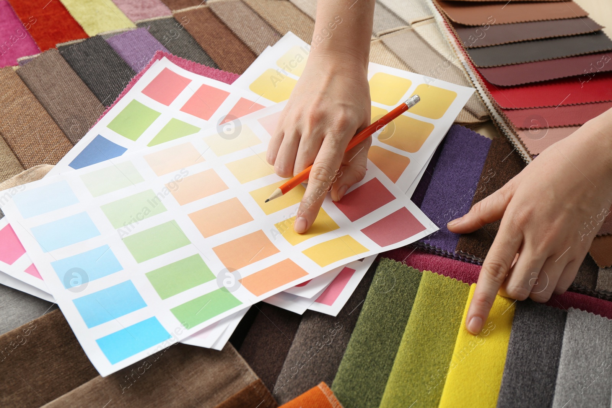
How wide does the hand have to open to take the purple fabric swatch located at x=453, y=184 in cm?
=> About 4.4 cm.
What is the maximum extent of the orange pencil in cm?
=> Best guess, 18.0 cm.
Out of the orange pencil and the brown fabric swatch located at x=523, y=31, which is closer in?
=> The orange pencil is the nearer one.
Estimate which is larger: the blue color swatch located at x=133, y=339 or the brown fabric swatch located at x=523, y=31.
=> It's the brown fabric swatch.
